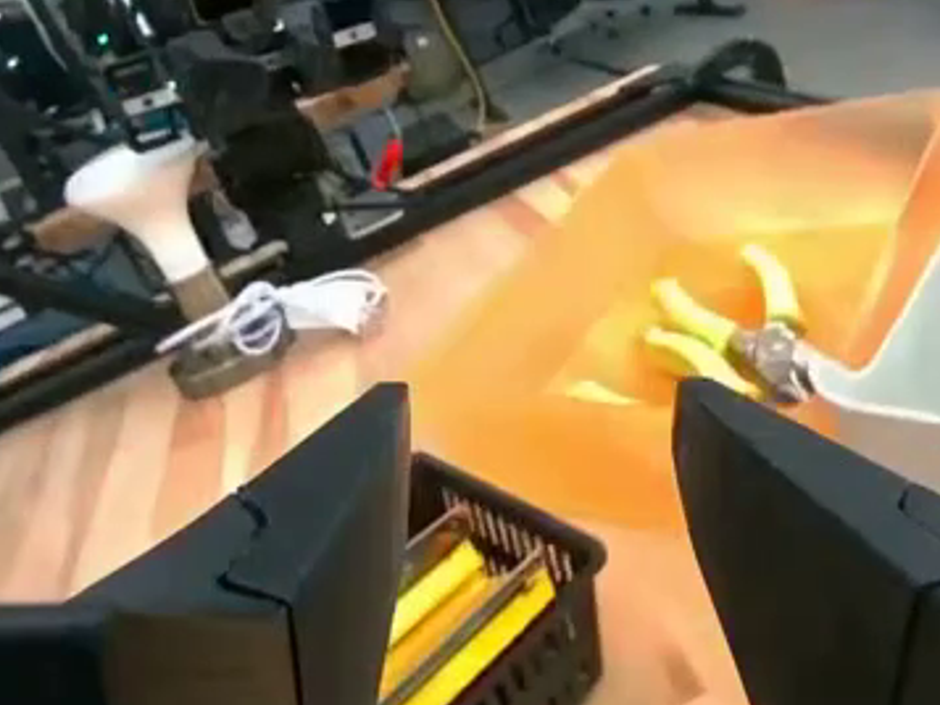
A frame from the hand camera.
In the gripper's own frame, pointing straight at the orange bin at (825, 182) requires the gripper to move down.
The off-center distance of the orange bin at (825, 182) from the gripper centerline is 7.1 in right.
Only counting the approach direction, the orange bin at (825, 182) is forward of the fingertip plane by 14.4 in.
